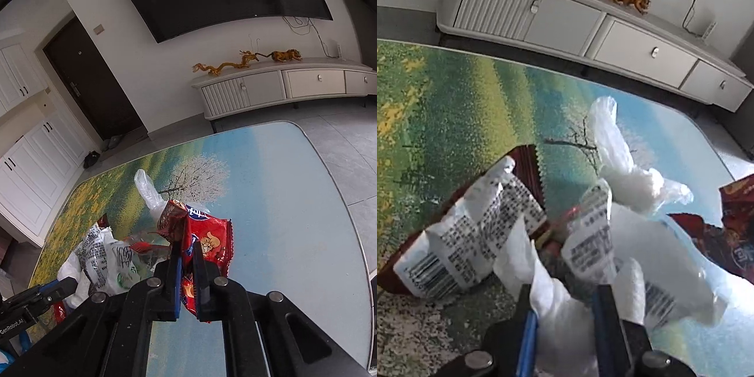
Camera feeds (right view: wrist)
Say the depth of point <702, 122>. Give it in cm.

Its depth is about 196.9 centimeters.

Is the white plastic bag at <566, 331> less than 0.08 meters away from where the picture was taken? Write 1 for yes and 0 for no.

0

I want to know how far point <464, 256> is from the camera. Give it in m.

Point <464, 256> sits about 0.144 meters away.

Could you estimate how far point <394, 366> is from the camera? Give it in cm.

Approximately 11.6 centimeters.

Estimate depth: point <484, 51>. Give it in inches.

Close to 51.5 inches.

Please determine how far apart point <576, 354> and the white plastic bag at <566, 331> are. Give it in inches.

~0.4 inches

